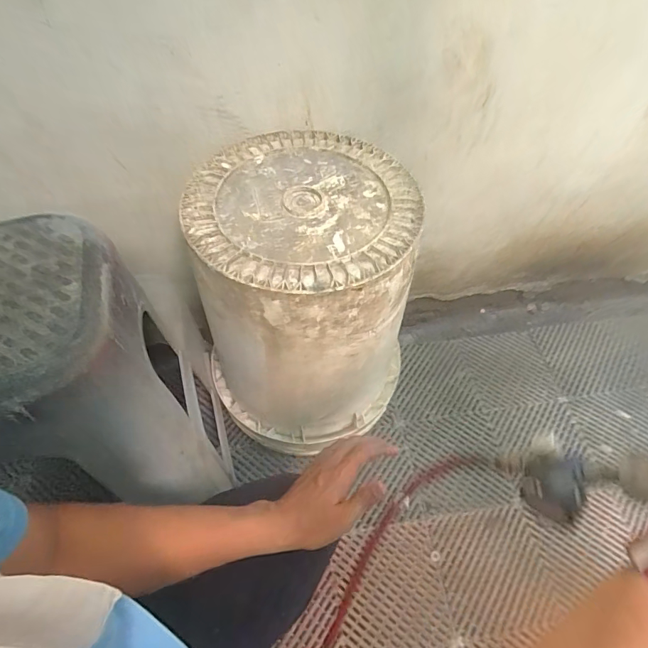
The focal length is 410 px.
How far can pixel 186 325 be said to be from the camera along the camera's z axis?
0.899 metres

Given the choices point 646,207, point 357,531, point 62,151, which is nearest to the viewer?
point 62,151

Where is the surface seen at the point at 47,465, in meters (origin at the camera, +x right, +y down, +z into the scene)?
(-0.269, 0.137, 0.403)

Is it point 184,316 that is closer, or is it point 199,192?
point 199,192

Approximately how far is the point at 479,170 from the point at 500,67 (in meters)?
0.199

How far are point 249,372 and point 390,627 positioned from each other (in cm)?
52.3

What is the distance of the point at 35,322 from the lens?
36.2cm

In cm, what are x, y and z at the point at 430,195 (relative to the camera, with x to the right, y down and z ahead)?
(22.2, -26.6, 86.0)

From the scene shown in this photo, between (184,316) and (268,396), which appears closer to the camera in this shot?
(268,396)

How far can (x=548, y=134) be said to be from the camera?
2.405 ft

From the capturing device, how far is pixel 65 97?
575mm

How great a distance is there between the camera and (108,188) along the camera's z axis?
678 mm

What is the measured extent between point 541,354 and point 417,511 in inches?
20.43

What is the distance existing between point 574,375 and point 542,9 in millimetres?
782

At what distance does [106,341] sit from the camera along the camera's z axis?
37.3 cm

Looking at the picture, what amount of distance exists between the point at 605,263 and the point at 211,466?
1.187m

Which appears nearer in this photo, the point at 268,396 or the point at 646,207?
the point at 268,396

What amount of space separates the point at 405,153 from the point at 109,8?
0.496 meters

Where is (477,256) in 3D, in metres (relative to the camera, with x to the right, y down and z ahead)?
(0.387, -0.172, 1.047)

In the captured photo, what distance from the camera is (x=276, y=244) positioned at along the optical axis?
51.8 cm

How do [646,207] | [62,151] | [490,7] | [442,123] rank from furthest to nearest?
[646,207], [442,123], [62,151], [490,7]

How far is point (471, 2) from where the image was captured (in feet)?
1.781

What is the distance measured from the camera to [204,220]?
53.4cm
